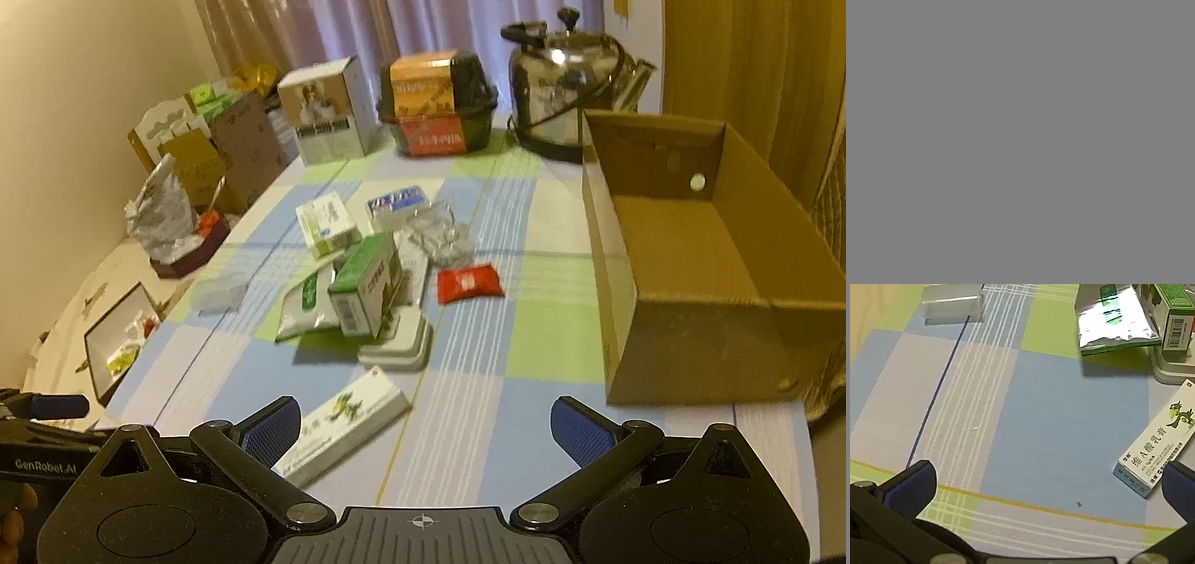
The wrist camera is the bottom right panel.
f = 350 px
What's the distance from my viewpoint to pixel <1122, 312>?

I'd estimate 33.4 cm.

depth check: pixel <1096, 490> vs pixel <878, 304>, which is farther

Pixel <878, 304>, it's more distant.

Quick one: depth of pixel <961, 500>?

Looks like 29.8 cm.

How far do you reckon pixel <909, 444> is from pixel <1182, 403>?

~26.8 cm

How far is pixel <1120, 309> from me, looking through this camera?

About 33.5 cm from the camera.

depth of pixel <909, 444>

Estimated at 32.3 cm.

Now find how far pixel <1122, 312> is from pixel <878, 304>.

69.7 cm or so.

